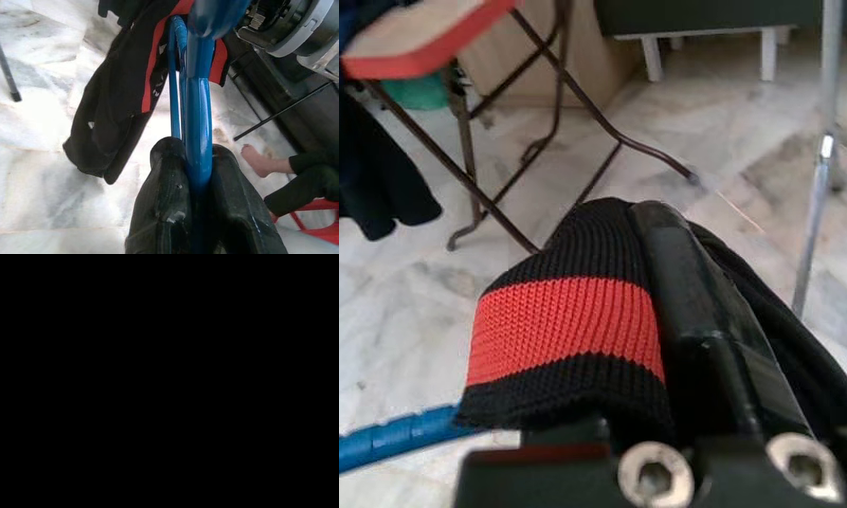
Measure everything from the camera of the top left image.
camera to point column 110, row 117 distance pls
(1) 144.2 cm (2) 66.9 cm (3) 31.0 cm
3

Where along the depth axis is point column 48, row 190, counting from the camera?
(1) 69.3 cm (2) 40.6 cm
1

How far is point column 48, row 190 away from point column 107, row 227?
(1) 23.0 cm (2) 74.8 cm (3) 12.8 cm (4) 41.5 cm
1

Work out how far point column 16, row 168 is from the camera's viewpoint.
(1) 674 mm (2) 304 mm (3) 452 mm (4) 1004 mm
1

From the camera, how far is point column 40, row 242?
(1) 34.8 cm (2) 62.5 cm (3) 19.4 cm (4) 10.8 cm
2

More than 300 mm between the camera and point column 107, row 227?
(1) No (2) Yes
2

